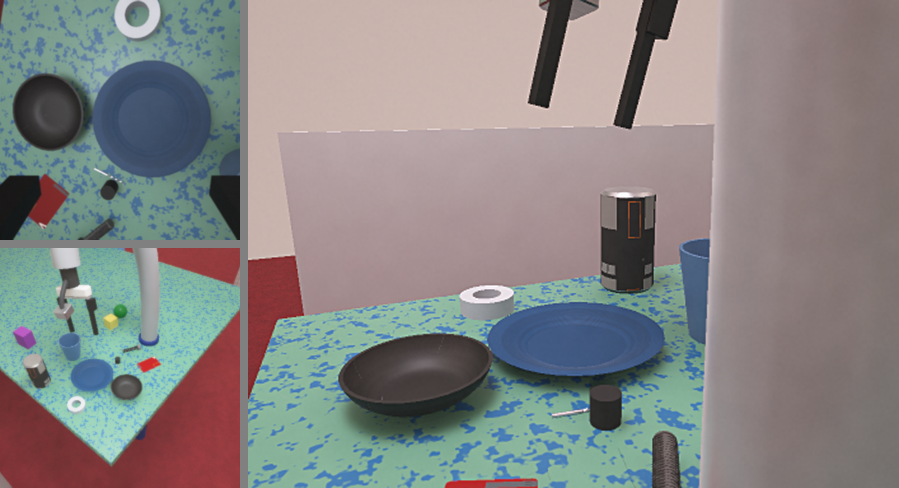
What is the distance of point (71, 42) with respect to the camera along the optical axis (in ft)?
1.012

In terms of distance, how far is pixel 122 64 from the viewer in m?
0.296

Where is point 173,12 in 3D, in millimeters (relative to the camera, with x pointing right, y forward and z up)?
(70, 272, 142)

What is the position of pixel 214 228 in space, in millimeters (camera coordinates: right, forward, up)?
(137, 295, -156)

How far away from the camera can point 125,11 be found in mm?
267

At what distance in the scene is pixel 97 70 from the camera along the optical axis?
1.000ft

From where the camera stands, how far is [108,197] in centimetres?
30.2

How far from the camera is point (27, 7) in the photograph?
0.317m

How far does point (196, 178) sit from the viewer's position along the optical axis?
0.959 ft

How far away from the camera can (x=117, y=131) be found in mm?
303

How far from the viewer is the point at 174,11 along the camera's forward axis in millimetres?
272
